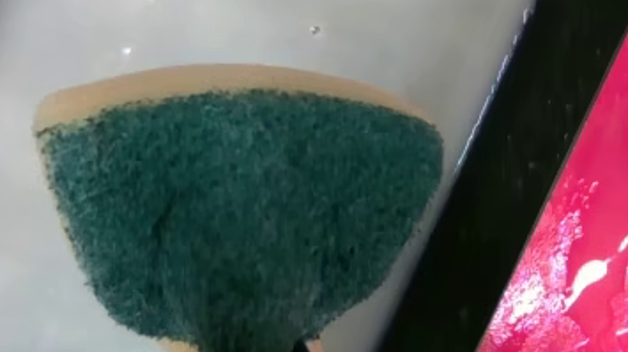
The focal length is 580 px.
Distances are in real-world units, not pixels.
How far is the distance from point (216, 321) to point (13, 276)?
121mm

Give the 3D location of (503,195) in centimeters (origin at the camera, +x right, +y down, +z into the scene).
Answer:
(5.9, 0.6, 18.7)

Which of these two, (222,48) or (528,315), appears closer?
(222,48)

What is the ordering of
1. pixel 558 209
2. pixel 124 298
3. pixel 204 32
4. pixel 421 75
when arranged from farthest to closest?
pixel 558 209, pixel 421 75, pixel 204 32, pixel 124 298

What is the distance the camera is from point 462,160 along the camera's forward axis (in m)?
0.207

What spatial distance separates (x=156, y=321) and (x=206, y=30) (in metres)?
0.114

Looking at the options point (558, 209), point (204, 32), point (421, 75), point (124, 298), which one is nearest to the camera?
point (124, 298)

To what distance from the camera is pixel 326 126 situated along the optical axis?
0.293 feet

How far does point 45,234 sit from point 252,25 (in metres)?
0.093

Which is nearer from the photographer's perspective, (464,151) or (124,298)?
(124,298)

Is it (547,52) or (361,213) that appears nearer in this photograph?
(361,213)

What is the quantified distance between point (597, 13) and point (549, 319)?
11.5cm

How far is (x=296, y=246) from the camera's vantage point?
0.089m

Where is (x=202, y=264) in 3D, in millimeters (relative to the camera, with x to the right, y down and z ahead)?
(-17, 13, 86)

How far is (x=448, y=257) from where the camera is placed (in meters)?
0.197

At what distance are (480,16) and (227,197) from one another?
146mm

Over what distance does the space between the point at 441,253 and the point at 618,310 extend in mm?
88

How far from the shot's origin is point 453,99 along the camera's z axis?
203 millimetres

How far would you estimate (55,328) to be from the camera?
18.0cm

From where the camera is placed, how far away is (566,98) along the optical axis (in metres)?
0.180

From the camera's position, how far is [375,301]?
209 mm

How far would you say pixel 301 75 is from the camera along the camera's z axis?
18.8 cm

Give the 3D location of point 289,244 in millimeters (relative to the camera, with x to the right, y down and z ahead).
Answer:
(-4, 11, 88)
